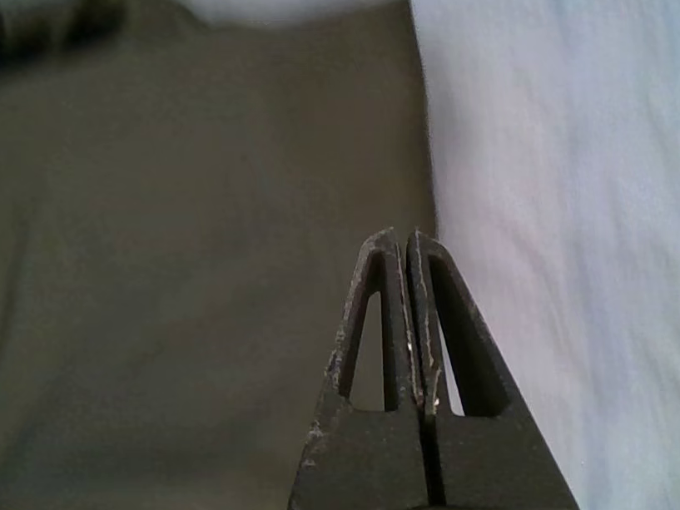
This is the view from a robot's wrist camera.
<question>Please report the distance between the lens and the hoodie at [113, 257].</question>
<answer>21.9 centimeters</answer>
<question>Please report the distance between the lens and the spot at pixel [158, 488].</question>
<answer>21.1 centimeters</answer>
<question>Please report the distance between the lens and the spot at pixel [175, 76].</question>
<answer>22.5 centimeters</answer>
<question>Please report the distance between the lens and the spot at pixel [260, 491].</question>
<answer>20.6 centimeters</answer>
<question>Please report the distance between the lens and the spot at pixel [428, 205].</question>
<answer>22.6 centimeters</answer>
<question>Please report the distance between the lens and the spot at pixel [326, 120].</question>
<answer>23.0 centimeters</answer>
